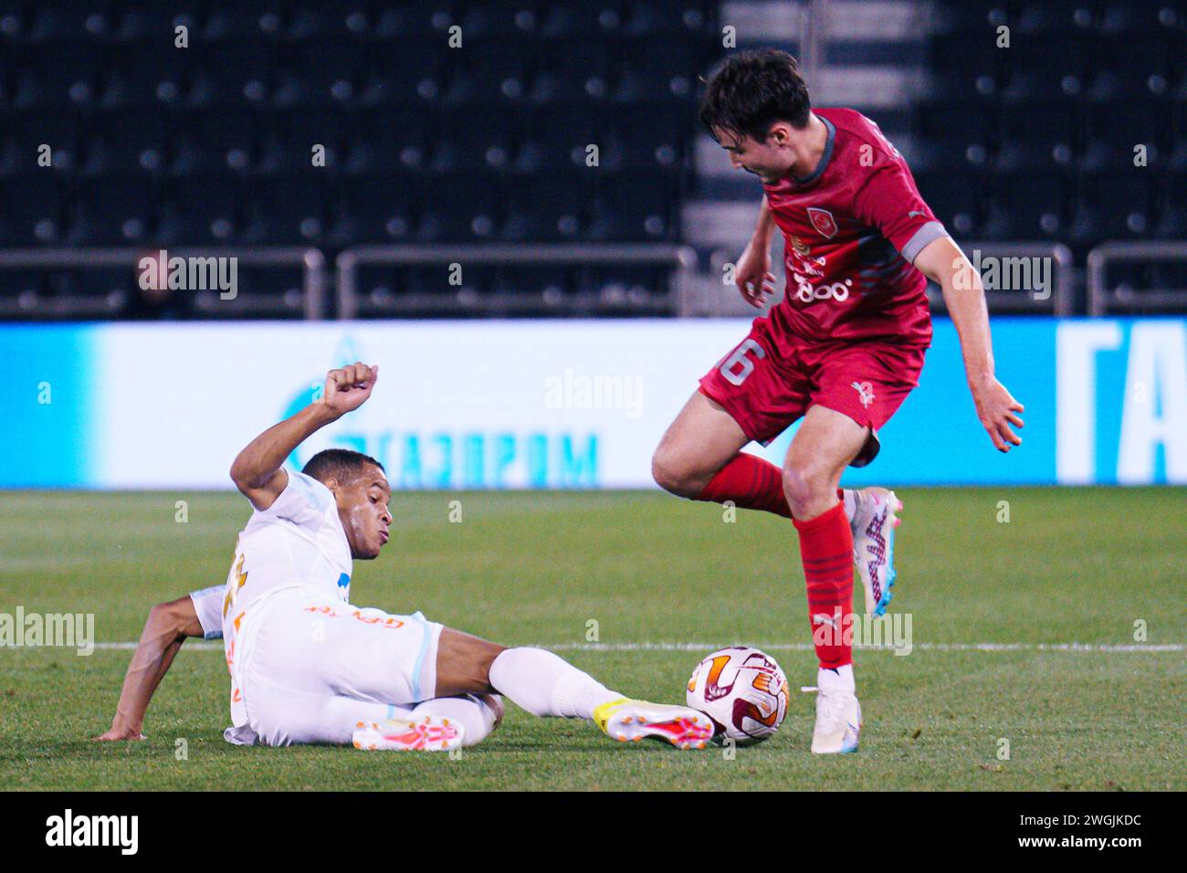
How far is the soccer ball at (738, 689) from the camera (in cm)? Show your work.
Opposite edges: (685, 695), (789, 695)
Real span ≈ 26.6 cm
Apparent span = 789 − 685 = 104 px
Focal length ≈ 3400 px
Distance = focal length × real span / apparent span = 3400 × 26.6 / 104 = 869.6 cm
